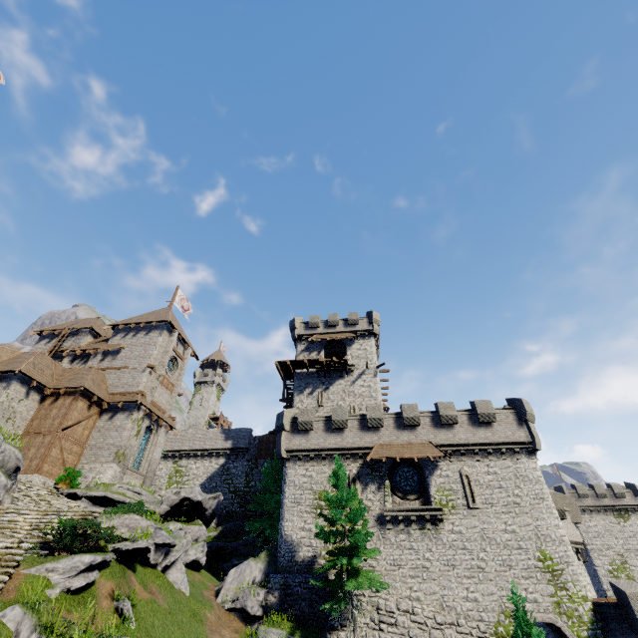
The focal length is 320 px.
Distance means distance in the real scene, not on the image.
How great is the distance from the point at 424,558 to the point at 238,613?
12.4 meters

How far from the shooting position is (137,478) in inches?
1085

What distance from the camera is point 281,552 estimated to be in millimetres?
22750

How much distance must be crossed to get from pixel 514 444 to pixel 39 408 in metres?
37.7

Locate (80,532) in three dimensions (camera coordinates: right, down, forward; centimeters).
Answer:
(-1084, 971, 1448)

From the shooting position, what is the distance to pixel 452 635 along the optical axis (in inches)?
740

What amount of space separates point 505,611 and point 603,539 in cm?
4124

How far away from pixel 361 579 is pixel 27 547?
1580 centimetres

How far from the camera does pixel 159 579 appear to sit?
17.3 meters

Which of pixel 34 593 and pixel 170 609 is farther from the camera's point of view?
pixel 170 609

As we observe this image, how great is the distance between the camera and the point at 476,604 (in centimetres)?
1973

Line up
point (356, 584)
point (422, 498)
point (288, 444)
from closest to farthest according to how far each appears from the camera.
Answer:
point (356, 584) → point (422, 498) → point (288, 444)

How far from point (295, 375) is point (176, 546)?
68.3ft

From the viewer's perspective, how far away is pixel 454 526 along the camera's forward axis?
73.3 feet

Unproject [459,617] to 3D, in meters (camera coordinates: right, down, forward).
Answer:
(8.55, 18.22, 19.47)

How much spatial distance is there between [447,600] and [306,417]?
15.1 meters

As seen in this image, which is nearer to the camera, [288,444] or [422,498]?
[422,498]

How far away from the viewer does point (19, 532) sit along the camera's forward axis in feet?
44.8

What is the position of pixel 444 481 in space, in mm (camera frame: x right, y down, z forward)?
(9468, 12334, 24141)

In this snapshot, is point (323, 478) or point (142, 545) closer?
point (142, 545)

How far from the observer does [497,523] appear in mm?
22109

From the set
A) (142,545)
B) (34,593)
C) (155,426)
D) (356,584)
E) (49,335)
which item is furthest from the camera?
(49,335)

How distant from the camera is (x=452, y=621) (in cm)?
1925
